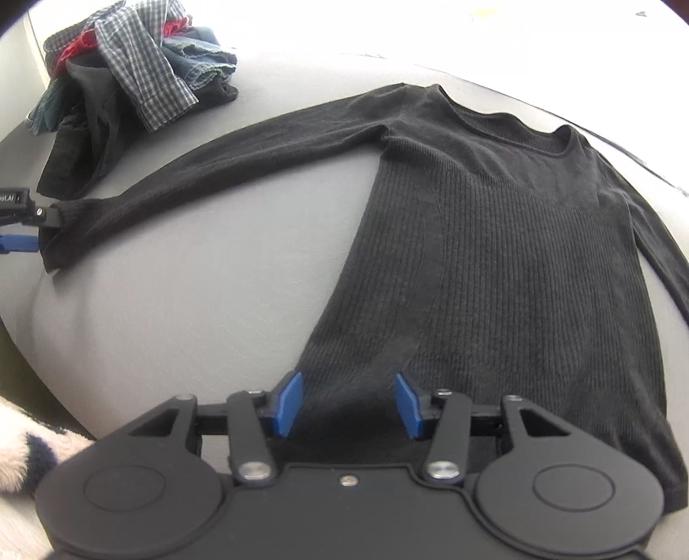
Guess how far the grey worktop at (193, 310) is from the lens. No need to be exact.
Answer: 22 cm
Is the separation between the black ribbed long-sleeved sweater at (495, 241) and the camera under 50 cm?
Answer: yes
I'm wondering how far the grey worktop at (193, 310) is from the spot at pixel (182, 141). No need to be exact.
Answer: 27 cm
